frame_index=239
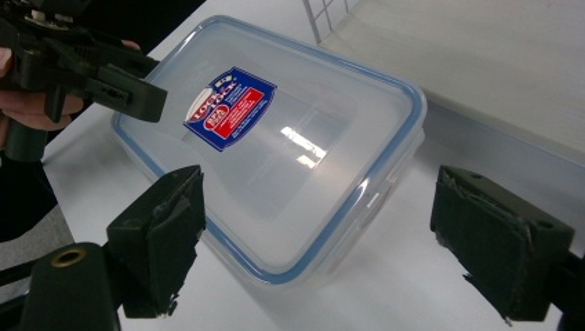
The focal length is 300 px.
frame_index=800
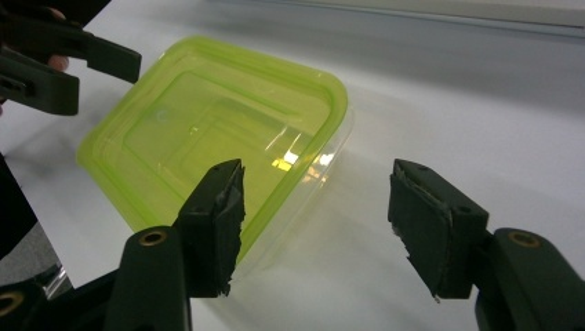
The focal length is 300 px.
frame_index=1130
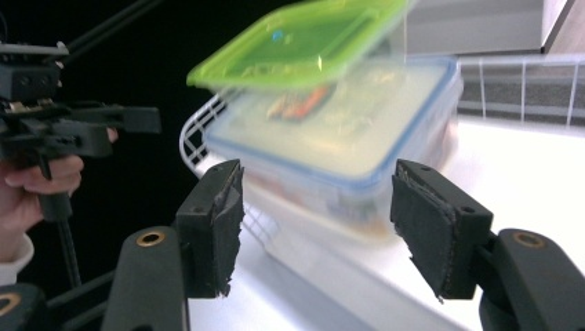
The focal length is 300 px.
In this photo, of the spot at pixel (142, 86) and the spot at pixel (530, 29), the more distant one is the spot at pixel (530, 29).
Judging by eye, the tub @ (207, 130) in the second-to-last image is 8.0 inches from the camera.
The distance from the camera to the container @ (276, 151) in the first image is 6.1 inches.
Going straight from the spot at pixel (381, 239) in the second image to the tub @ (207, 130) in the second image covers 5.1 inches.
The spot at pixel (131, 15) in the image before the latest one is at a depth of 15.2 inches.
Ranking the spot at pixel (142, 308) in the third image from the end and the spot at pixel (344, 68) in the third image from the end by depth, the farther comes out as the spot at pixel (344, 68) in the third image from the end.
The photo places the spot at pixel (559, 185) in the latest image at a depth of 7.0 inches.
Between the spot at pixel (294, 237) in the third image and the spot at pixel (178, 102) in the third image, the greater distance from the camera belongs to the spot at pixel (178, 102) in the third image.
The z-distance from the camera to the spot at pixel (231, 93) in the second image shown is 8.0 inches.
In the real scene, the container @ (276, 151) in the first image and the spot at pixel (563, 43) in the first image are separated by 7.6 inches, point to point.
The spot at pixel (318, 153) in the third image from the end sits 5.8 inches from the camera.
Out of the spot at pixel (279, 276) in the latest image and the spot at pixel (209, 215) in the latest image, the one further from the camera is the spot at pixel (279, 276) in the latest image.
